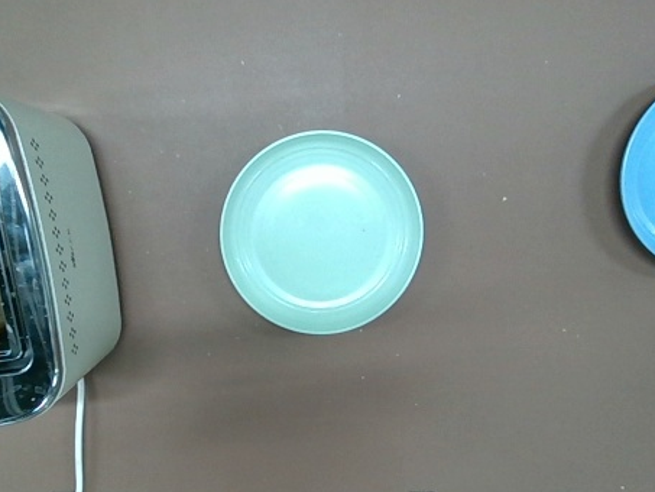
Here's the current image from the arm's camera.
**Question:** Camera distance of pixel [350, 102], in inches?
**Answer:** roughly 22.3 inches

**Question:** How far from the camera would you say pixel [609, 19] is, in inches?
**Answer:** roughly 22.8 inches

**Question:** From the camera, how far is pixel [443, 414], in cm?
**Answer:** roughly 60.6 centimetres

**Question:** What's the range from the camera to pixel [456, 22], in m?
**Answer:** roughly 0.569 metres

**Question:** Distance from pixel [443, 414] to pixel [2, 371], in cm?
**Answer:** roughly 43.5 centimetres

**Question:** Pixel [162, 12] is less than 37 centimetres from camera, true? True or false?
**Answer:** false

